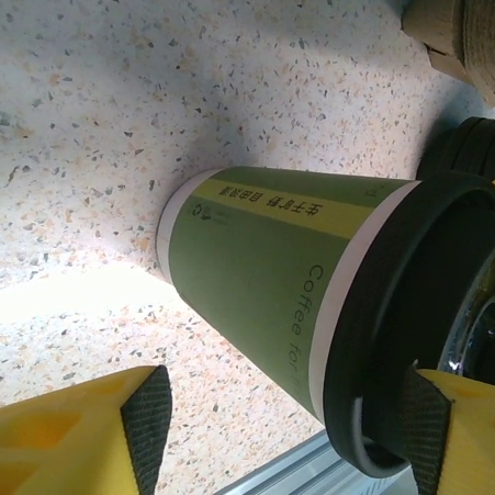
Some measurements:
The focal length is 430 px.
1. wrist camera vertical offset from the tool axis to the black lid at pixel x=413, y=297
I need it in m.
up: 0.016 meters
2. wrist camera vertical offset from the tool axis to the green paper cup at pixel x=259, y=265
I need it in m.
up: 0.010 meters
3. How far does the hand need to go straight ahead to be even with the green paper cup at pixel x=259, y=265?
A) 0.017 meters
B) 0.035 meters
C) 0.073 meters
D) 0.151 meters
B
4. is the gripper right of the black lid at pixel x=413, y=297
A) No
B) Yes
A
